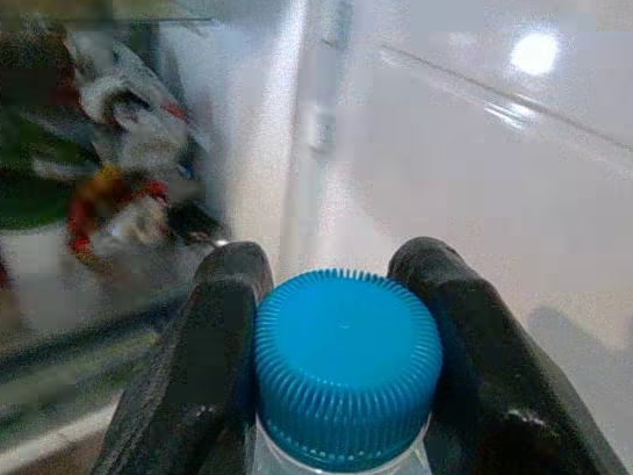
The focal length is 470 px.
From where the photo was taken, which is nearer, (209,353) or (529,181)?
(209,353)

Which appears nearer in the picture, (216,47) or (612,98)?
(612,98)

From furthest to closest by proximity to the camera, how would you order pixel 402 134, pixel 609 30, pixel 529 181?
pixel 402 134 → pixel 529 181 → pixel 609 30

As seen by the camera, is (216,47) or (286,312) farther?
(216,47)

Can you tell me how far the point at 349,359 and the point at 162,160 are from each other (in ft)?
1.716

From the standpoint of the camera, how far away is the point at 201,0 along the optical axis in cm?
48.8

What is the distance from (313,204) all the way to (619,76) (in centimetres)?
25.2

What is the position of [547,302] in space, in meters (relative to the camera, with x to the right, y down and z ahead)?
(0.136, 0.038, 0.285)

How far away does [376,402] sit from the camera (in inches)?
2.50

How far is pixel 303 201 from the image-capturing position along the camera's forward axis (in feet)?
1.431

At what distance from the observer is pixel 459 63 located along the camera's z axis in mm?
283

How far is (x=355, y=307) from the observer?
76mm

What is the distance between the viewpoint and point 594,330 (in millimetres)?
269

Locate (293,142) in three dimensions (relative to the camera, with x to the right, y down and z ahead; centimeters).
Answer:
(-2.1, -8.7, 42.9)

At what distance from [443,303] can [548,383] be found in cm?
1.8

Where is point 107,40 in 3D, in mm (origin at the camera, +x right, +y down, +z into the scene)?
(-244, -231, 538)

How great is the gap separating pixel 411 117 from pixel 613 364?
0.188m

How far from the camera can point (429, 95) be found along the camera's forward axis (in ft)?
1.003

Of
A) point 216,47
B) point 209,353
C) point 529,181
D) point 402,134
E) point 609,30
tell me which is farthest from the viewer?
point 216,47

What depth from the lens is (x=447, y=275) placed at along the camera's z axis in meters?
0.079

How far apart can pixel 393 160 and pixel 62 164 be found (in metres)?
0.375

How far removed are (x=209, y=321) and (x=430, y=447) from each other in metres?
0.042

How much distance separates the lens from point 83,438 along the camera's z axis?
0.506 m
